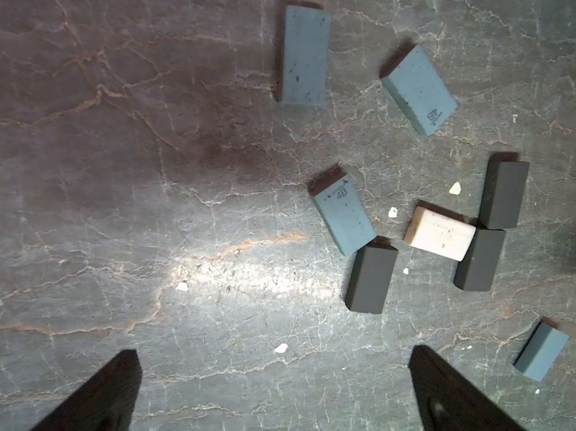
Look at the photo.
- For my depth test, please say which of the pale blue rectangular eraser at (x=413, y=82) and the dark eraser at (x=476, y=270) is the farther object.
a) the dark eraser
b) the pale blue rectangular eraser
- a) the dark eraser
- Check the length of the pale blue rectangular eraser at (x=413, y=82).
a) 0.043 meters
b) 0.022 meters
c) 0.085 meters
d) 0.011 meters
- a) 0.043 meters
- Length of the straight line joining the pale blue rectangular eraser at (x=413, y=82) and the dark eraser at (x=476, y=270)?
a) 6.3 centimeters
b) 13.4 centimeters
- b) 13.4 centimeters
